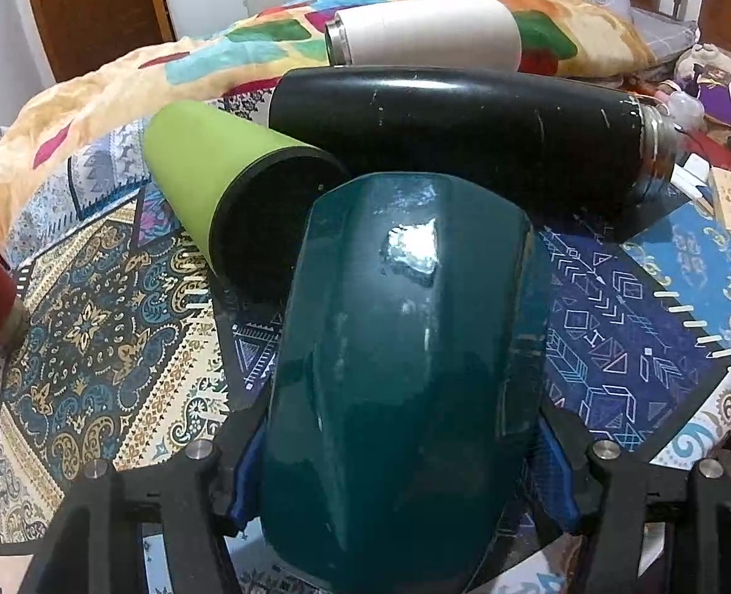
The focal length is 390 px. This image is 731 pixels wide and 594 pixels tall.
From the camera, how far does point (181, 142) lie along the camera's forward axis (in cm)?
16.4

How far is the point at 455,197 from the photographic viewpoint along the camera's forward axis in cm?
7.8

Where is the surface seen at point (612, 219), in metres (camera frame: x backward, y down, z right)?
(-0.168, -0.039, 0.128)

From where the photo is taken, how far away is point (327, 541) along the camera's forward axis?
60 millimetres

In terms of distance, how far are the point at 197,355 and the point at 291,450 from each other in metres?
0.103

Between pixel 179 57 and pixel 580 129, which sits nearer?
pixel 580 129

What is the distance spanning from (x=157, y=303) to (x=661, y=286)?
0.246 m

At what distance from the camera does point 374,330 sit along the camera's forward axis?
70 mm

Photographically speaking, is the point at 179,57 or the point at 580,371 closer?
the point at 580,371

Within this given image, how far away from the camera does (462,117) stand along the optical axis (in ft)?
0.503

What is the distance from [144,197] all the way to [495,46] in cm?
28.4

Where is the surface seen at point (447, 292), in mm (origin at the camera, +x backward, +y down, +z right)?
(-70, -1, 15)

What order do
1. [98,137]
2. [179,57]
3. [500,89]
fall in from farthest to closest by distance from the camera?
[179,57], [98,137], [500,89]

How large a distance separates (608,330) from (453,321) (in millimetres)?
100

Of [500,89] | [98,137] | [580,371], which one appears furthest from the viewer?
[98,137]

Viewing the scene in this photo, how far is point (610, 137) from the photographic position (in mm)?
132

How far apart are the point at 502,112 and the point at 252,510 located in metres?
0.170

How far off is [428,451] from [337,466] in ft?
0.053

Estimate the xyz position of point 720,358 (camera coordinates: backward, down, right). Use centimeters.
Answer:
(-10.8, 2.9, 14.8)

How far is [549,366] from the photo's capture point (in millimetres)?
125

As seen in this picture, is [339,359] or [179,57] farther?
[179,57]

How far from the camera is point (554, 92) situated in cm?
14.0

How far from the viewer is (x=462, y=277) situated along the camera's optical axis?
0.072 meters
